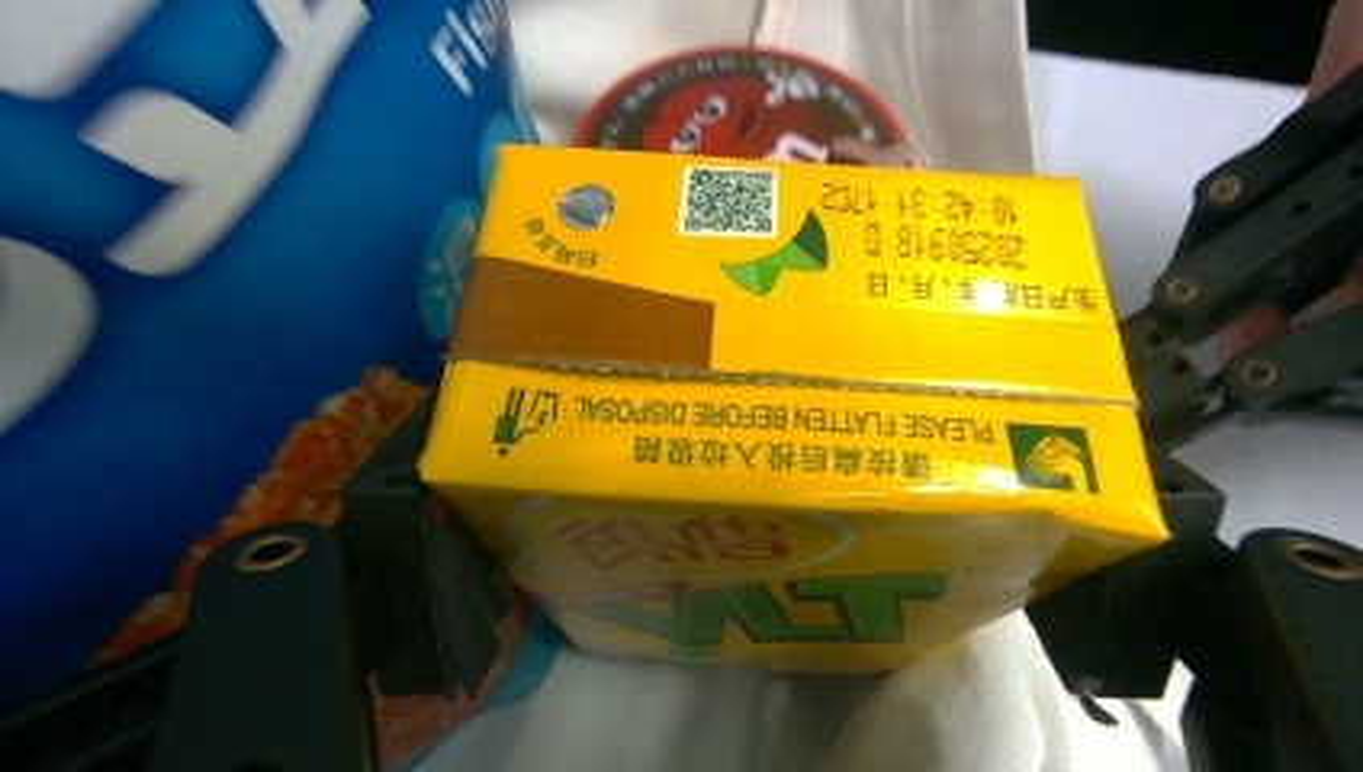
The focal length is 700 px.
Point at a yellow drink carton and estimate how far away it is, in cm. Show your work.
Pixel: (785, 419)
Edges: (439, 395), (1139, 437)
Apparent size = √((1139 - 439)² + (437 - 395)²) = 701 px
Actual size ≈ 5.6 cm
Depth = focal length × actual size / apparent size = 700 × 5.6 / 701 = 5.6 cm
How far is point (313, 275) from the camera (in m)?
0.062
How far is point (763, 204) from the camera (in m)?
0.064
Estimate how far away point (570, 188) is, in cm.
6.6
